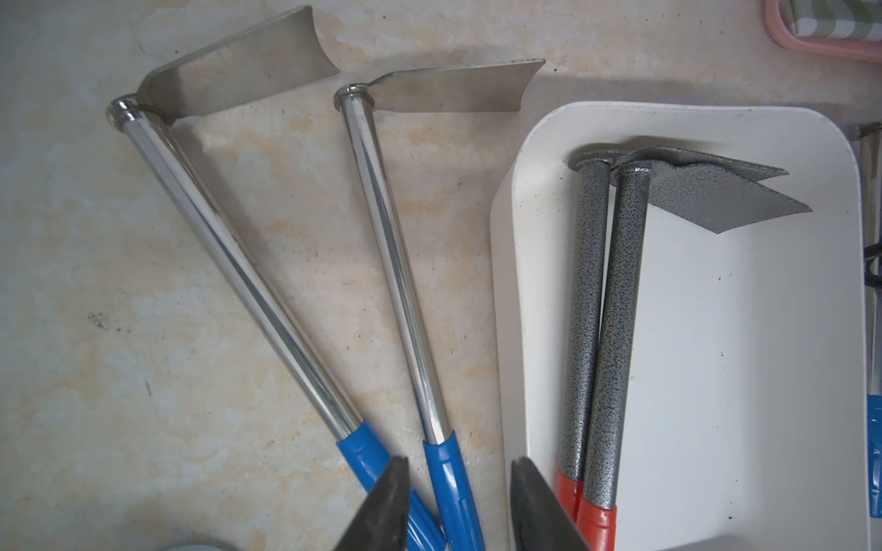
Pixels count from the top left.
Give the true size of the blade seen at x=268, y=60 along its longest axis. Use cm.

Roughly 11.0 cm at its longest.

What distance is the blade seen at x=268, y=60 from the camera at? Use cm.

Depth: 19.5 cm.

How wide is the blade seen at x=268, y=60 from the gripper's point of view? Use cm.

Around 4.3 cm, I'd say.

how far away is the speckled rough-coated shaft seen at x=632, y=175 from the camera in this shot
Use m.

The camera is 0.225 m from the speckled rough-coated shaft seen at x=632, y=175.

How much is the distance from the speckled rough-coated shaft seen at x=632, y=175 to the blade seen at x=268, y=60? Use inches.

Around 10.1 in.

